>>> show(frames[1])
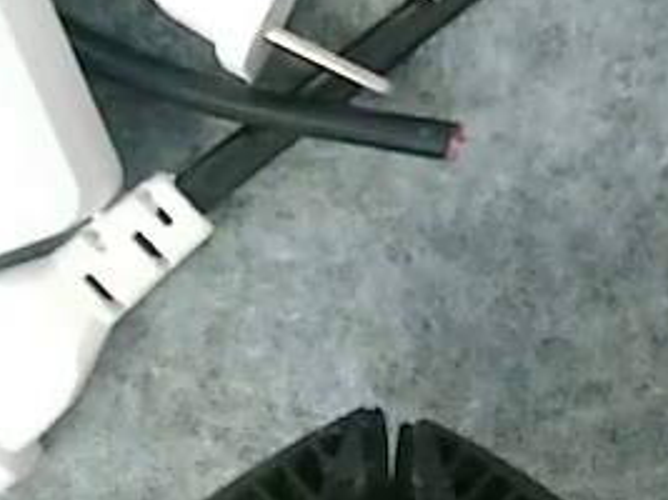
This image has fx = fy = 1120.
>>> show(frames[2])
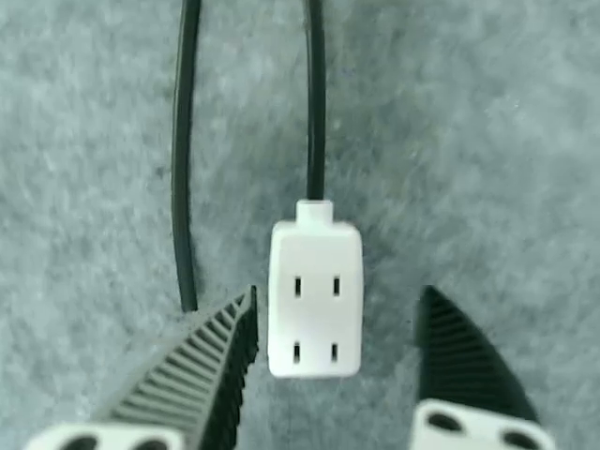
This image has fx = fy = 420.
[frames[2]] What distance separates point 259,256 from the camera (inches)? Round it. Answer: 6 inches
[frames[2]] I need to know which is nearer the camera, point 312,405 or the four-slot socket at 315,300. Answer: The four-slot socket at 315,300
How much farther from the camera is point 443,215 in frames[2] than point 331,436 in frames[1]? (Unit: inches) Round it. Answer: 1 inch
